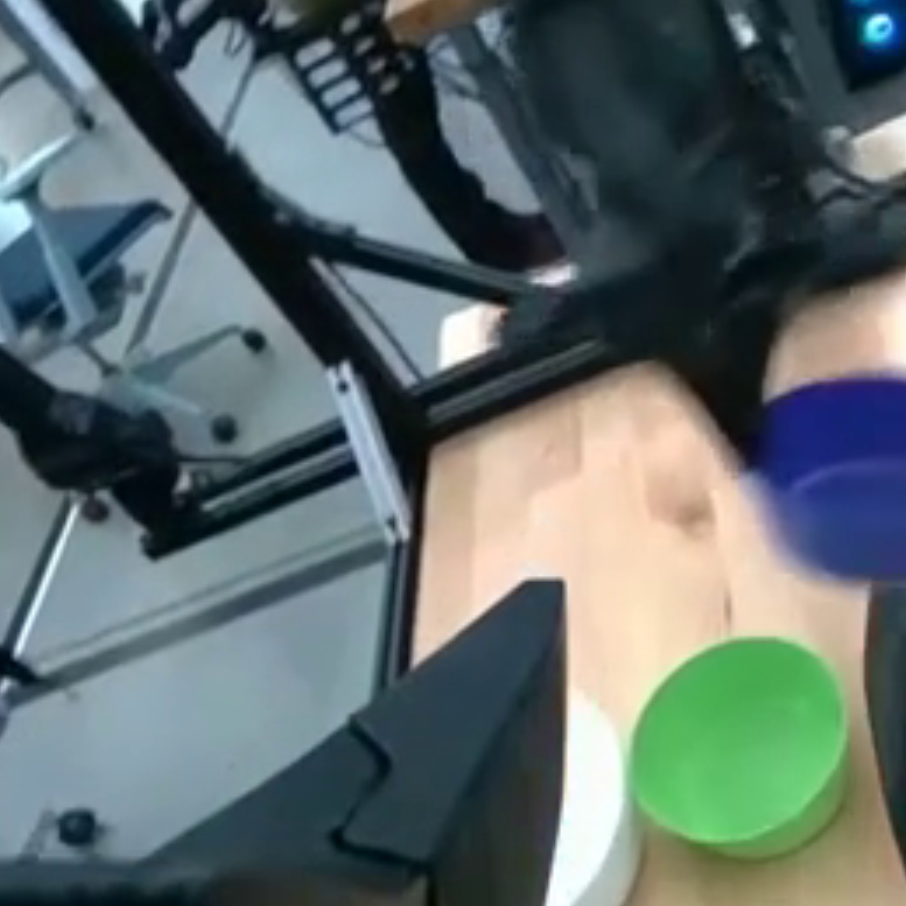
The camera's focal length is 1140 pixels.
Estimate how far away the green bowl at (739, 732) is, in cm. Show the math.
Actual span ≈ 11.5 cm
Edges: (635, 740), (844, 754)
Span in the image = √((844 − 635)² + (754 − 740)²) = 209 px
Depth = focal length × actual span ÷ span in the image = 1140 × 11.5 ÷ 209 = 62.7 cm
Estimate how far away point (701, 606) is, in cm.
71.0
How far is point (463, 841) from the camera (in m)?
0.07
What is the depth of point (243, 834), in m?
0.06
